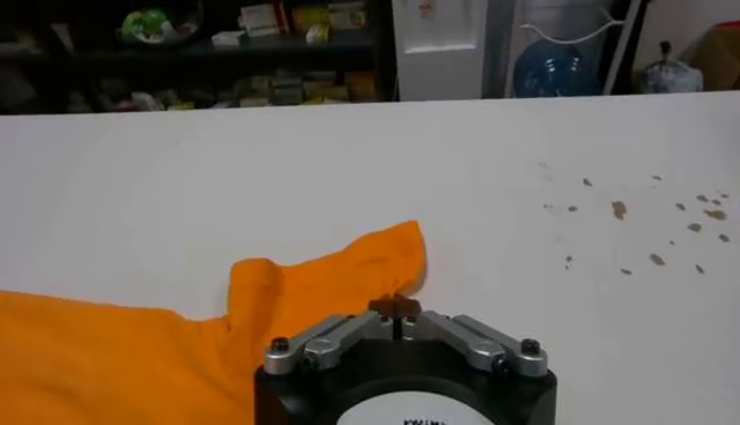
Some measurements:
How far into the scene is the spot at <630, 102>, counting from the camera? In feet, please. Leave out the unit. 1.1
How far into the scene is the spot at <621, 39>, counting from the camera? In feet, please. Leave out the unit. 3.8
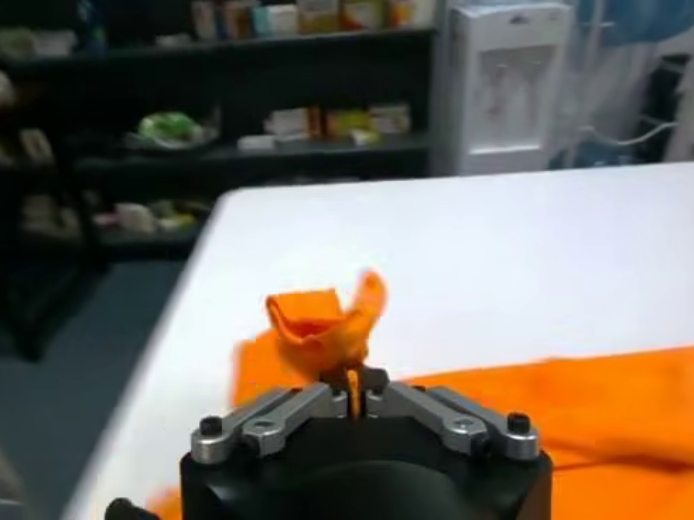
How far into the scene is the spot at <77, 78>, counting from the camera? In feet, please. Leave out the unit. 5.8
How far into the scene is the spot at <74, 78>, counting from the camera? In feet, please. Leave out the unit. 5.8
